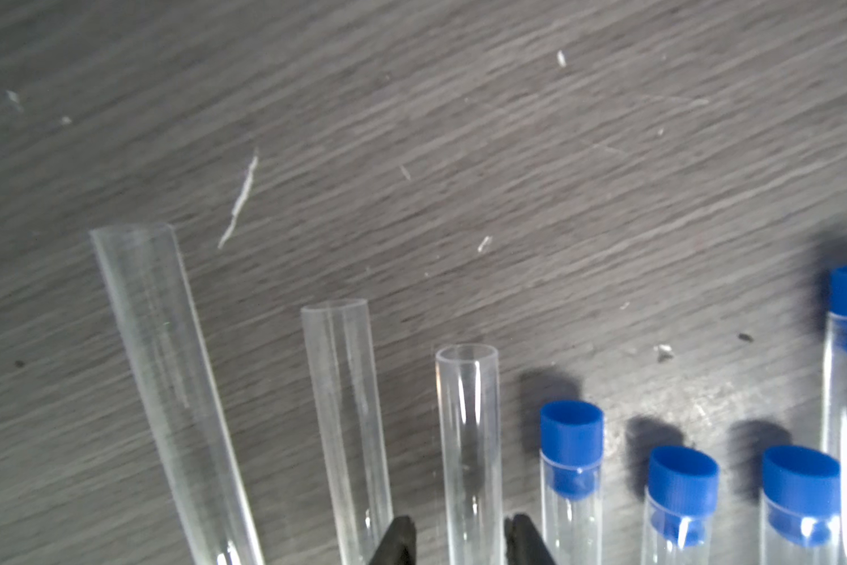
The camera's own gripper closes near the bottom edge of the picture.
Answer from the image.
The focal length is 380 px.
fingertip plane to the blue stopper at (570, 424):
7 millimeters
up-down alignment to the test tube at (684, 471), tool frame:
up 17 millimeters
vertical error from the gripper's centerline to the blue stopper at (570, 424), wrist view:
up 29 millimeters
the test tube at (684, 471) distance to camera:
92 millimeters
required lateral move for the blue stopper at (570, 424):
right
